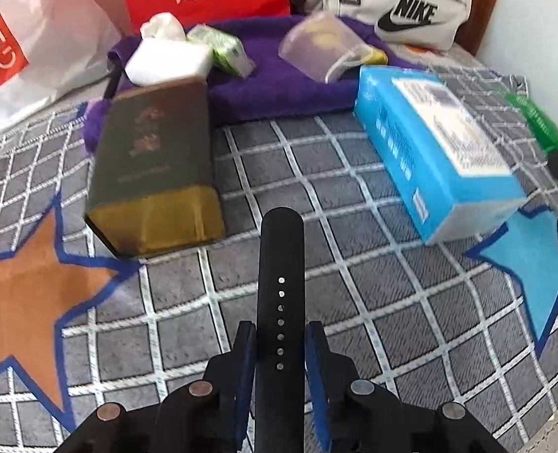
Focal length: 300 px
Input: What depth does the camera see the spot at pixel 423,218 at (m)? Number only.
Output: 0.198
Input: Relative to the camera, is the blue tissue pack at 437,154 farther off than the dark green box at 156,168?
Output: yep
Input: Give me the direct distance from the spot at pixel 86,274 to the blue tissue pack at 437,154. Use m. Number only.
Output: 0.255
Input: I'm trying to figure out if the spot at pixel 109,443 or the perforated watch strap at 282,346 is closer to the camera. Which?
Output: spot at pixel 109,443
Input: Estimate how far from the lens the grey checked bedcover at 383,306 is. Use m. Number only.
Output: 0.178
